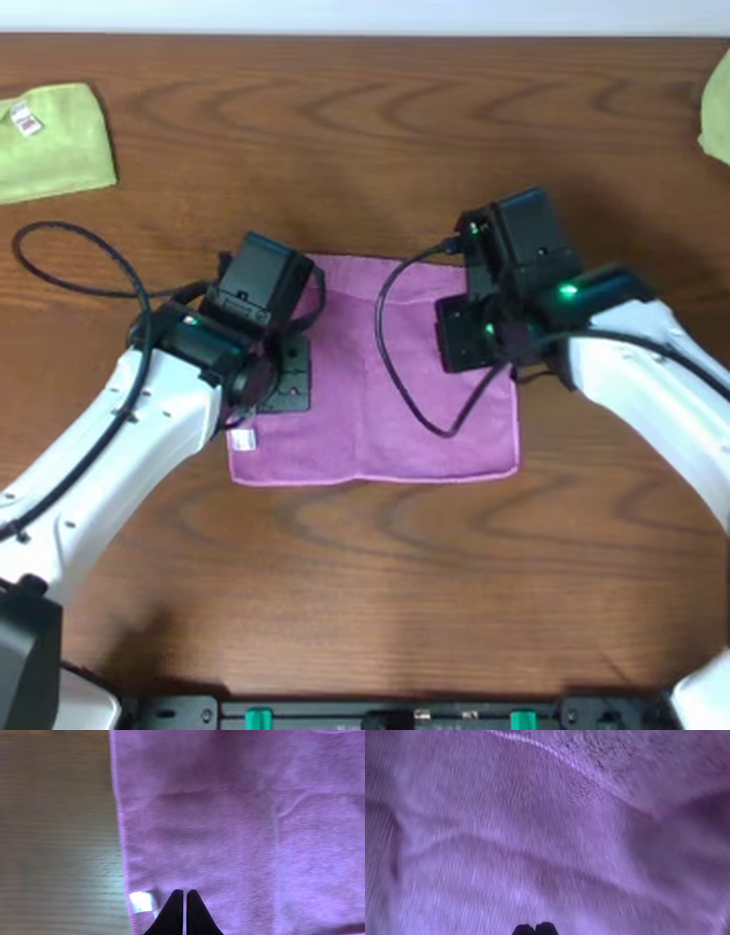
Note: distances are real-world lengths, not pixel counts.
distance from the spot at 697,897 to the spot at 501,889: 91 millimeters.
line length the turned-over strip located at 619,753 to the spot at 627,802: 22 millimeters.
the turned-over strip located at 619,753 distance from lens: 154 millimeters.
